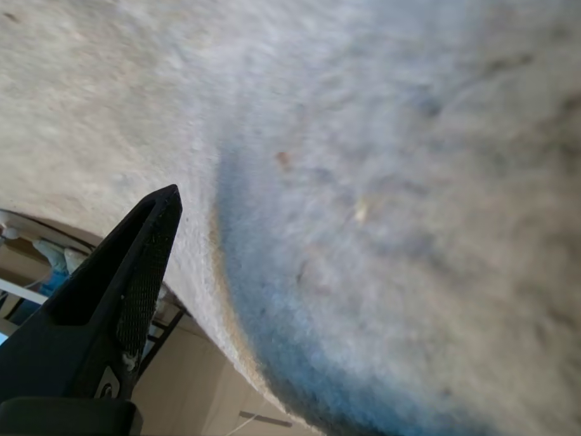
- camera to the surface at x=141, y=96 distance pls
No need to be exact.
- It's roughly 185 mm from the lens.
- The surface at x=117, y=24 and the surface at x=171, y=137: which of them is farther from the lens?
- The surface at x=171, y=137.
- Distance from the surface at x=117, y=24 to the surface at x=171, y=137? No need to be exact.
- 68 mm
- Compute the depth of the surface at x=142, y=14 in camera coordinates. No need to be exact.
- The camera is 139 mm from the surface at x=142, y=14.
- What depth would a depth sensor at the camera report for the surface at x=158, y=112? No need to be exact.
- About 191 mm.
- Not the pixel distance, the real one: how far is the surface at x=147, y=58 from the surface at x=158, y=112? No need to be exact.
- That's roughly 35 mm.
